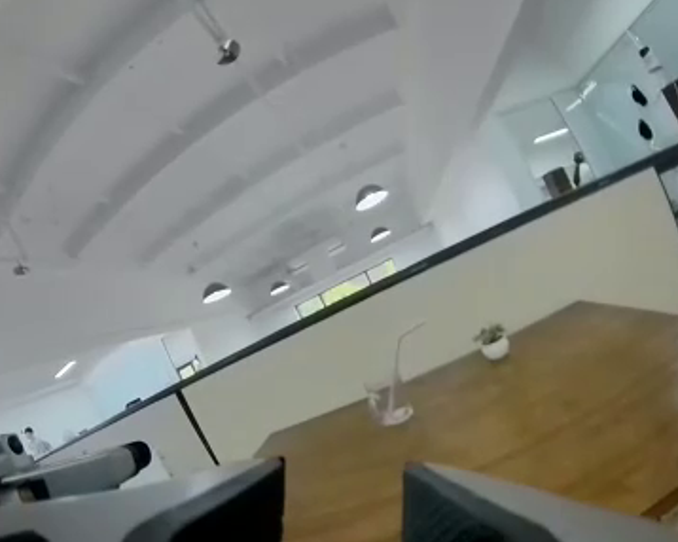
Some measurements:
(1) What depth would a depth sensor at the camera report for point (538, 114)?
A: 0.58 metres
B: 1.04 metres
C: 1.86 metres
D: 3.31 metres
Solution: D
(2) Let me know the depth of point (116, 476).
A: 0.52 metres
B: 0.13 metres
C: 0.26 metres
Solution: B
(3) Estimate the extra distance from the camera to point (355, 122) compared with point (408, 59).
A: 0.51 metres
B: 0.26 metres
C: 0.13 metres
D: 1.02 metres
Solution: D
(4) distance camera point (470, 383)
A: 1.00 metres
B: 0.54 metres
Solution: B
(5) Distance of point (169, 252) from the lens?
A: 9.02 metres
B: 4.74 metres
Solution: B
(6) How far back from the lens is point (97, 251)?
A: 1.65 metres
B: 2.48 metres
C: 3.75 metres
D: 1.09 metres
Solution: C
